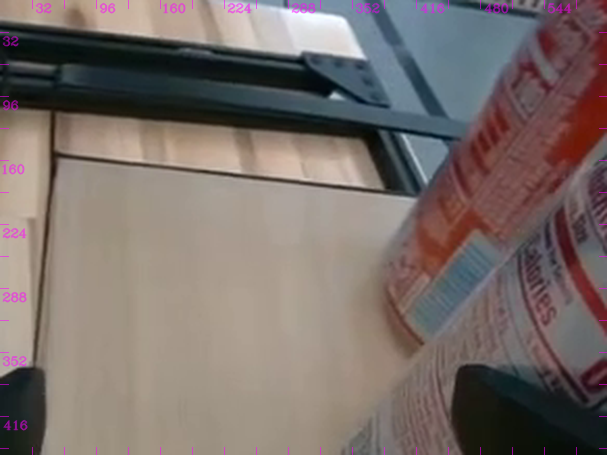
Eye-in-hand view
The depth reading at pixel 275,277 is 21.3 cm.
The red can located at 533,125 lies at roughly 16.4 cm from the camera.
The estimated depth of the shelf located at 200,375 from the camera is 17.8 cm.
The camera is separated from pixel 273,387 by 18.4 cm.
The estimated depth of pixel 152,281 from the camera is 19.5 cm.
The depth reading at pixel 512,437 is 9.5 cm.
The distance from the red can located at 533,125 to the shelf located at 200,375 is 10.1 cm.
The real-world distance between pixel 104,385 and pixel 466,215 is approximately 10.3 cm.
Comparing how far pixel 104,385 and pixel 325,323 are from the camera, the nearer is pixel 104,385.
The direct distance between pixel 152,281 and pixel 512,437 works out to 12.4 cm.
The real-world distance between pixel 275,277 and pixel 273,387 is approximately 4.0 cm.
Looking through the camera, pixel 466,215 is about 18.3 cm away.
